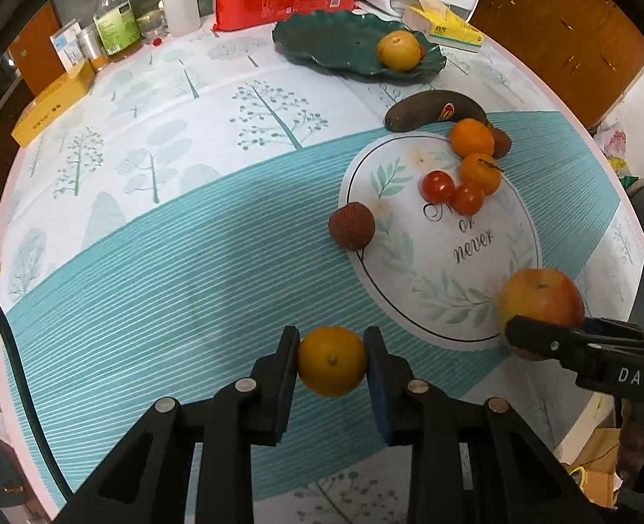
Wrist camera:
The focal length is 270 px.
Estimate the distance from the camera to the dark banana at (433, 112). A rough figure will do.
0.22 metres.
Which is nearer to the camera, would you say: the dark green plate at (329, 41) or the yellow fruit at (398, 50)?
The yellow fruit is closer to the camera.
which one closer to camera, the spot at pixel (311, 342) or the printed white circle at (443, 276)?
The spot at pixel (311, 342) is closest.
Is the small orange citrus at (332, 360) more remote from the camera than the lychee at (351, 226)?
Nope
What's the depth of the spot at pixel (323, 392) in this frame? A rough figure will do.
Depth: 0.10 metres.
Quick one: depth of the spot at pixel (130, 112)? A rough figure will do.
Estimated at 0.23 metres.
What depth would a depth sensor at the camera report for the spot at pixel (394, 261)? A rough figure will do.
Its depth is about 0.19 metres.
